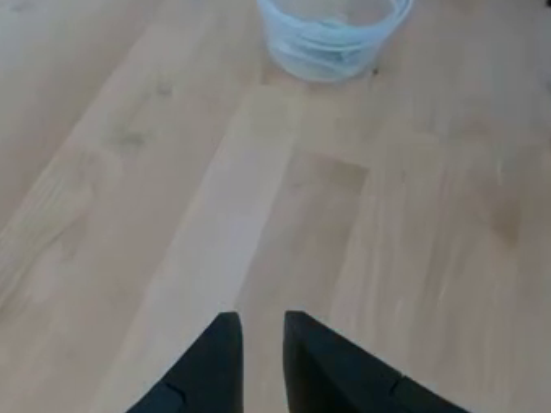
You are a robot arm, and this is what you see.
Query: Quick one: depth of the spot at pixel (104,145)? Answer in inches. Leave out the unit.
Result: 13.1
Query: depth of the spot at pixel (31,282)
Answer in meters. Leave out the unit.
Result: 0.270
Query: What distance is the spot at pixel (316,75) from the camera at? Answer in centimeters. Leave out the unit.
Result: 38.5
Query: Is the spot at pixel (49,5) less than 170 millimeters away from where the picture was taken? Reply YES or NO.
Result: NO
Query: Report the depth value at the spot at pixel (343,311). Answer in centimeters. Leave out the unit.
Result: 28.4
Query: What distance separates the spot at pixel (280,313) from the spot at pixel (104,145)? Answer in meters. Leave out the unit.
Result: 0.158
